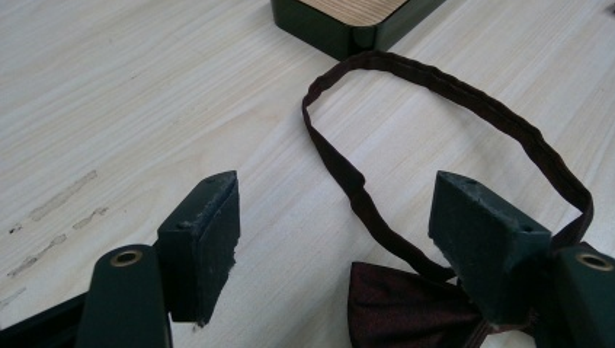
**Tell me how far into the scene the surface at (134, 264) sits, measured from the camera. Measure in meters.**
0.066m

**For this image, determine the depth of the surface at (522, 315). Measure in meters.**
0.070m

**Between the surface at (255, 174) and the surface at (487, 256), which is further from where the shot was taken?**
the surface at (255, 174)

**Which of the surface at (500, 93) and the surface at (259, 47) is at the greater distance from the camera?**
the surface at (259, 47)

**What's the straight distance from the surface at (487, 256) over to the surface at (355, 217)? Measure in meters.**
0.090m

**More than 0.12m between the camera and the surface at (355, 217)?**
yes

